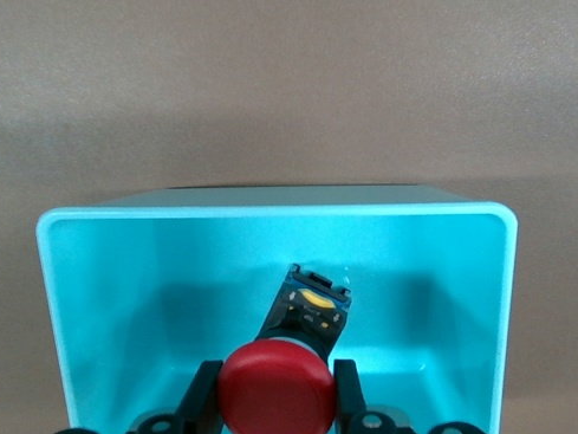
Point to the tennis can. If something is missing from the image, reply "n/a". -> n/a
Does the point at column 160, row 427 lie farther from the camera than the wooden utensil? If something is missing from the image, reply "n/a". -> n/a
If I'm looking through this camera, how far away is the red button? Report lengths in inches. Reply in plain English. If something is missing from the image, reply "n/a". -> From the viewpoint of this photo, the red button is 5.5 inches away.
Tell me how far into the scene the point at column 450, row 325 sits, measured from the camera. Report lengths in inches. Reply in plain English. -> The point at column 450, row 325 lies at roughly 7.2 inches from the camera.
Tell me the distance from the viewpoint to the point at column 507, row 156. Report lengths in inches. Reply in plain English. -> The depth of the point at column 507, row 156 is 7.7 inches.
